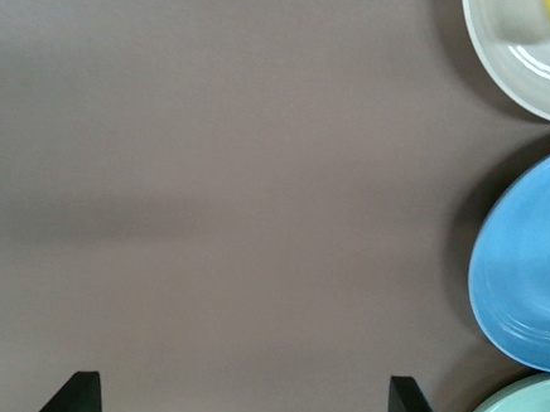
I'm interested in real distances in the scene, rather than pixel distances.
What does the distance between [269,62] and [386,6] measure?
0.079m

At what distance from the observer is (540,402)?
40.3 cm

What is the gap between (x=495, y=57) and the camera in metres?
0.293

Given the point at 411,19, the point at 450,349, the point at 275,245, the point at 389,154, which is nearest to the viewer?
the point at 411,19

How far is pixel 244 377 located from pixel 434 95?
0.868 ft

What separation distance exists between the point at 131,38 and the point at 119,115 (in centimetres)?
5.0

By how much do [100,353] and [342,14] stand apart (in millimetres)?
314

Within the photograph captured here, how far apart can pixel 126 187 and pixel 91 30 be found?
0.103m

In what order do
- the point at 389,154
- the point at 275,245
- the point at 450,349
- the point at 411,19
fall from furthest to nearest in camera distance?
the point at 450,349
the point at 275,245
the point at 389,154
the point at 411,19

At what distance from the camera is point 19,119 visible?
32.5cm

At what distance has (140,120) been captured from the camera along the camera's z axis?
12.81 inches

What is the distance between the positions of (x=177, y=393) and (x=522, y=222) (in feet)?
0.995

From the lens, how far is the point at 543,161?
1.044ft

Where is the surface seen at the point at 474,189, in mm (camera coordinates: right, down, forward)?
(141, -11, 344)

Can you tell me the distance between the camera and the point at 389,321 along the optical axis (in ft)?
1.258

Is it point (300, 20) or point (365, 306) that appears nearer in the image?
point (300, 20)

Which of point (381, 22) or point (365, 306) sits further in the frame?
point (365, 306)

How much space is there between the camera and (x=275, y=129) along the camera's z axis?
0.328m

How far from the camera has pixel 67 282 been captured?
1.212ft

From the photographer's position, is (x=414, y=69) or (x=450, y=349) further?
(x=450, y=349)

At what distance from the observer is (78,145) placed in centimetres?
33.1

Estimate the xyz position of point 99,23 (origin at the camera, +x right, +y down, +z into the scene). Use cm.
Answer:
(-10.9, -11.3, 30.4)

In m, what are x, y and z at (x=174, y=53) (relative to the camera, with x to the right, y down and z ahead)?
(-0.063, -0.096, 0.310)
